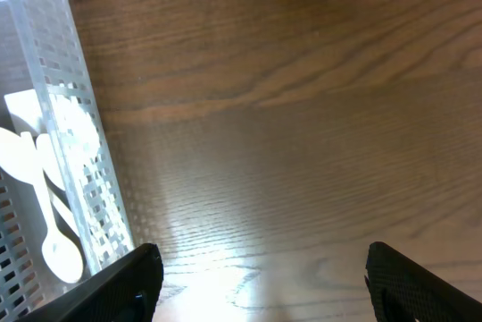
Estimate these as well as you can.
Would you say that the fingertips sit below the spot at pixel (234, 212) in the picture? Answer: Yes.
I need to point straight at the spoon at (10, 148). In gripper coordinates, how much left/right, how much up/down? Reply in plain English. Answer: You'd move 0.240 metres left and 0.033 metres down.
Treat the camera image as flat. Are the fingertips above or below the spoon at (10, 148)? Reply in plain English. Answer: In the camera image, the fingertips are below the spoon at (10, 148).
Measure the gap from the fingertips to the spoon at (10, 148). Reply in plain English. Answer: About 0.303 metres straight-line.
